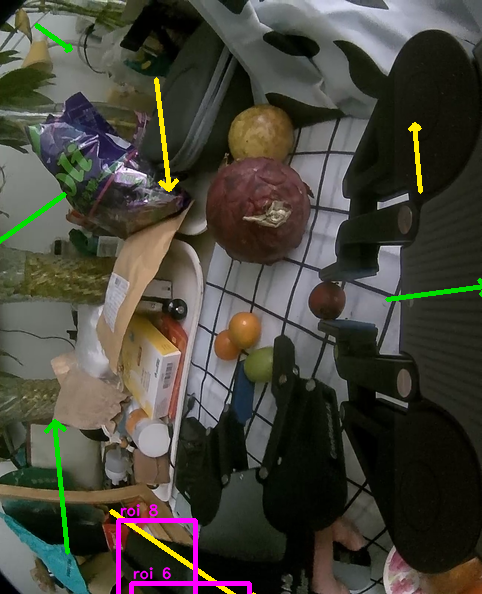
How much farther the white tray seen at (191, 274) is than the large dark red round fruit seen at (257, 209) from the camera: 0.14 m.
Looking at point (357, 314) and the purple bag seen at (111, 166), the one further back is the purple bag seen at (111, 166).
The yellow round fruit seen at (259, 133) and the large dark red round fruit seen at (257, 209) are 0.08 m apart.
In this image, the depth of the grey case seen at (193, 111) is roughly 0.20 m.
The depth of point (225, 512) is 0.14 m.
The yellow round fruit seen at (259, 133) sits 0.19 m from the camera.
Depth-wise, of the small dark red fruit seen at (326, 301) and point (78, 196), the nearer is the small dark red fruit seen at (326, 301).
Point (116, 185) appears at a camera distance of 0.25 m.
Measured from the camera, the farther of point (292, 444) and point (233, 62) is point (233, 62).
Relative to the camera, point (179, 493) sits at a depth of 0.34 m.
